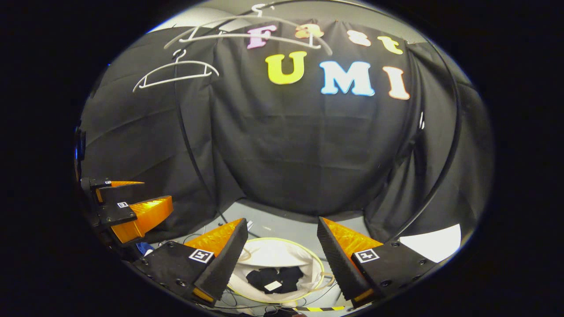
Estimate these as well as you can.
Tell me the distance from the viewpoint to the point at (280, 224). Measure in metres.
1.00 m.
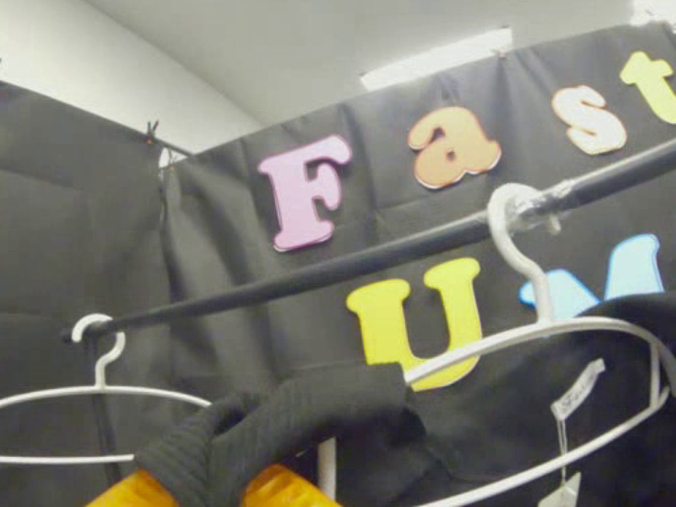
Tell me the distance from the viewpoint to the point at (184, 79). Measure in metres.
2.32 m.
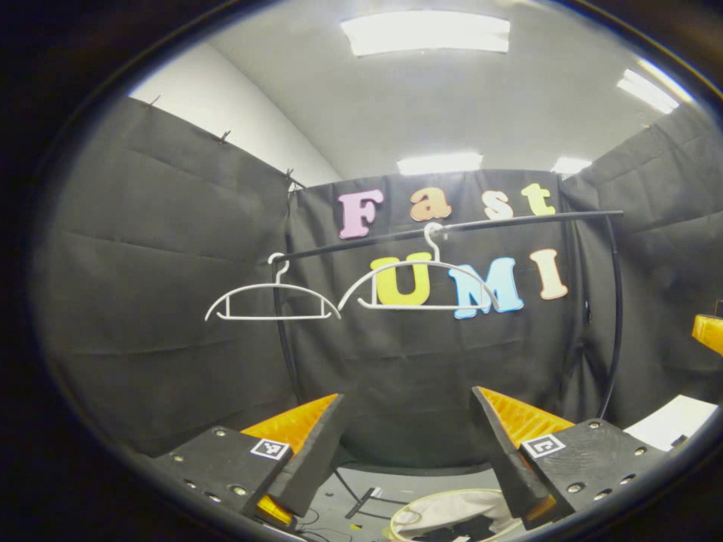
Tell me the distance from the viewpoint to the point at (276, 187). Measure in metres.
1.47 m.
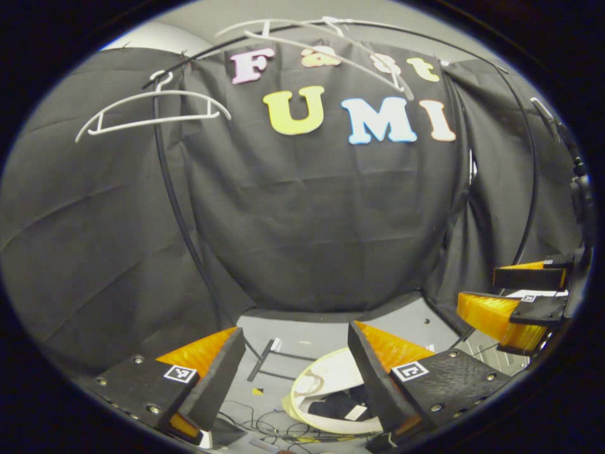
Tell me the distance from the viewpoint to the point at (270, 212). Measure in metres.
0.98 m.
